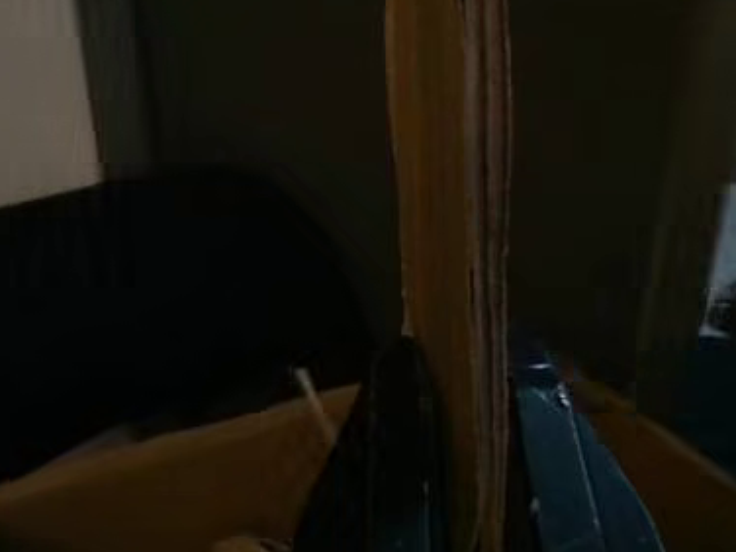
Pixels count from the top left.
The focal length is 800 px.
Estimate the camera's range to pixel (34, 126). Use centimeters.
63.0
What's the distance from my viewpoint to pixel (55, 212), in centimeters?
60.9
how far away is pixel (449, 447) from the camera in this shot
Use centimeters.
8.1
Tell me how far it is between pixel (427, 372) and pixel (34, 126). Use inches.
24.4
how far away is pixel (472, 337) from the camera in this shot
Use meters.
0.079
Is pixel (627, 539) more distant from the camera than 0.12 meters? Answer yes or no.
No
